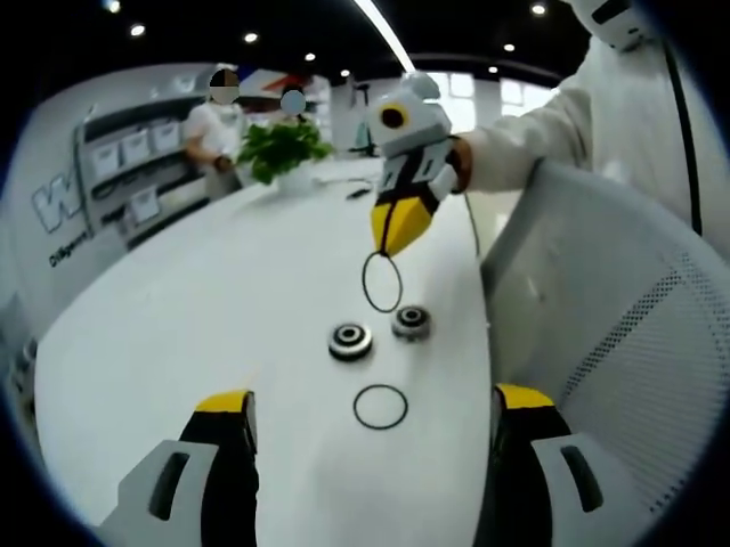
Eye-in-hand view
Relative to the camera, the spot at pixel column 265, row 302 sits at a depth of 12.1 inches.
The photo places the spot at pixel column 394, row 227 at a depth of 7.0 inches.
The Euclidean distance from the spot at pixel column 326, row 431 to the spot at pixel column 426, row 140 measures 10.8 inches.
